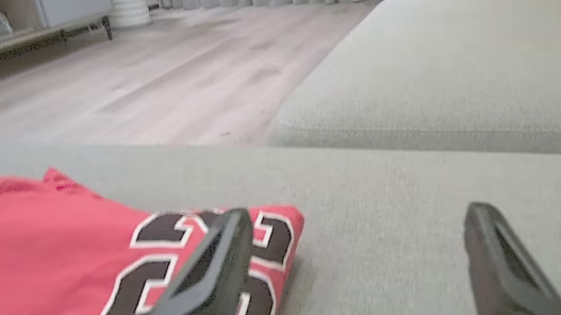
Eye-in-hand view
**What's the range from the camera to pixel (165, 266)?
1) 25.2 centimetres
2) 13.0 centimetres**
1

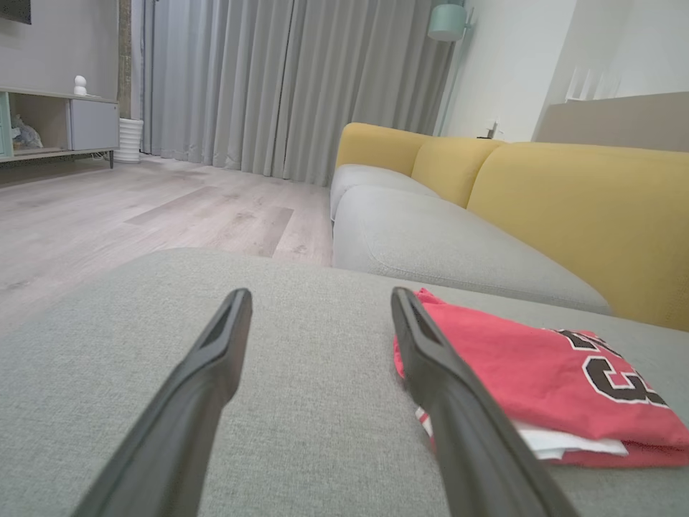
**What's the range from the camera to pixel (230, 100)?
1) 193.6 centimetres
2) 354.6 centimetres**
2

